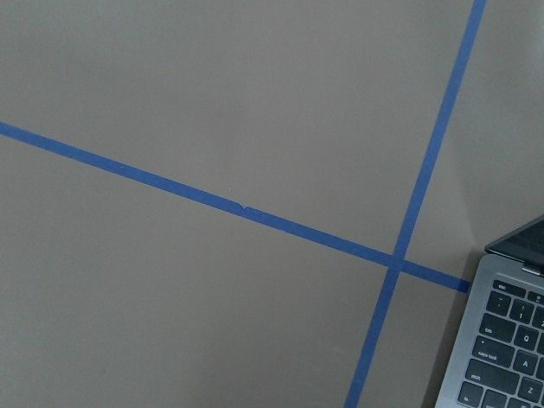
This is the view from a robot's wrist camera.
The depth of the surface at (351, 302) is 32.9 centimetres.
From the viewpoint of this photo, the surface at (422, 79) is 34.0 centimetres away.
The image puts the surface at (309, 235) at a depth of 33.3 centimetres.
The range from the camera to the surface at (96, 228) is 33.5 centimetres.
